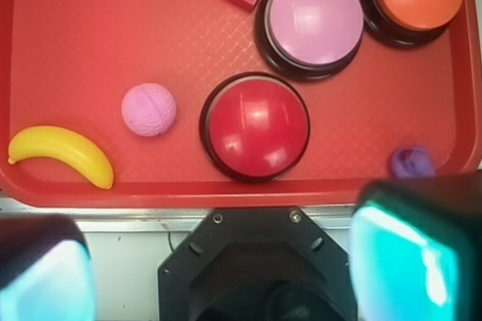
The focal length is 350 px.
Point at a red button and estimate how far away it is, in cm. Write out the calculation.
Pixel: (254, 125)
Edge pixels: (200, 127), (309, 127)
Size in pixels = 309 − 200 = 109 px
Physical size ≈ 7.9 cm
Depth = focal length × physical size / size in pixels = 350 × 7.9 / 109 = 25.4 cm
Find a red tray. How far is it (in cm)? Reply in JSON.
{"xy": [73, 50], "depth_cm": 28.2}
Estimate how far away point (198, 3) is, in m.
0.286
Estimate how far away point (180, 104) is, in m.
0.281
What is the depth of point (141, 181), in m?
0.277
